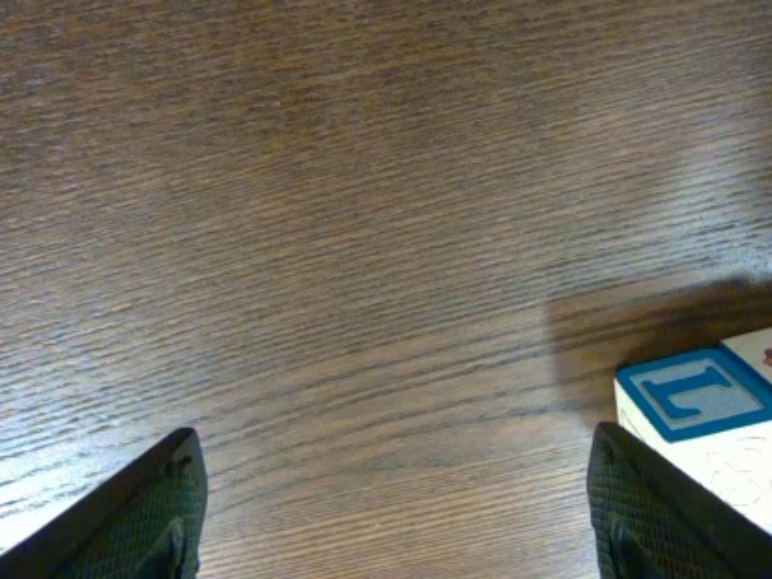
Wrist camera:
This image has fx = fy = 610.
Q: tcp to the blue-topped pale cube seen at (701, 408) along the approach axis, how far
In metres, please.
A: Roughly 0.040 m.
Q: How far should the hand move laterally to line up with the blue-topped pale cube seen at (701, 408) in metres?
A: Right 0.071 m.
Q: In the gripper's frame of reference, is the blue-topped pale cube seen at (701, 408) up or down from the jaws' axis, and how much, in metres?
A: Down 0.025 m.
